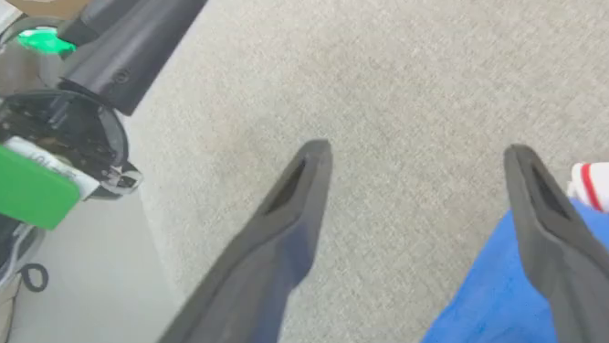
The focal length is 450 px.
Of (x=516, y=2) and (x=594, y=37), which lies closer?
(x=594, y=37)

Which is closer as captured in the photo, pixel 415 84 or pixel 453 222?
pixel 453 222

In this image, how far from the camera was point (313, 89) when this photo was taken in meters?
0.32

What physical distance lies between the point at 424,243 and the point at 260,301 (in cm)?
16.8

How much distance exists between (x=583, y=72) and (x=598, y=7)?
1.76 inches

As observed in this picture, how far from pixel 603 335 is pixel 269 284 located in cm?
5.0

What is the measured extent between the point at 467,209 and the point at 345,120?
104mm

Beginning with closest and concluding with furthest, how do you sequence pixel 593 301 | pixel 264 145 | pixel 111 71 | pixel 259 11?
pixel 593 301 → pixel 111 71 → pixel 264 145 → pixel 259 11

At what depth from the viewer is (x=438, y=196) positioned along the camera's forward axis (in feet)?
0.76

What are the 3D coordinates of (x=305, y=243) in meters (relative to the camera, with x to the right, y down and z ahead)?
(0.001, 0.014, 0.090)

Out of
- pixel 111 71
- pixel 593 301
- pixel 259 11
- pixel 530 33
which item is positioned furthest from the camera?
pixel 259 11

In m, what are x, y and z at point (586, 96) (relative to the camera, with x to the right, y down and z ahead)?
(0.140, -0.036, 0.202)

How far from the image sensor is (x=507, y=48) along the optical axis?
238 mm

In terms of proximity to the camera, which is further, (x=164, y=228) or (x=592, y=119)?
(x=164, y=228)

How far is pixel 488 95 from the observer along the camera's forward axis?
0.23 metres

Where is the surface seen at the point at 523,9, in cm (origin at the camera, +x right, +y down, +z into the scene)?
(12.9, -9.6, 24.2)

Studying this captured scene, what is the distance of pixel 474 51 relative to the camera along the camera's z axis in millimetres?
250

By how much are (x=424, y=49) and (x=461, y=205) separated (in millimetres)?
108

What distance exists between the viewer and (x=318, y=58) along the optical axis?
12.97 inches

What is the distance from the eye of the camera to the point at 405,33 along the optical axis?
28.8cm

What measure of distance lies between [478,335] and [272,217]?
126 millimetres

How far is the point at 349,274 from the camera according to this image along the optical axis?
0.824ft

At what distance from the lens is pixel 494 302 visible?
17.3 centimetres
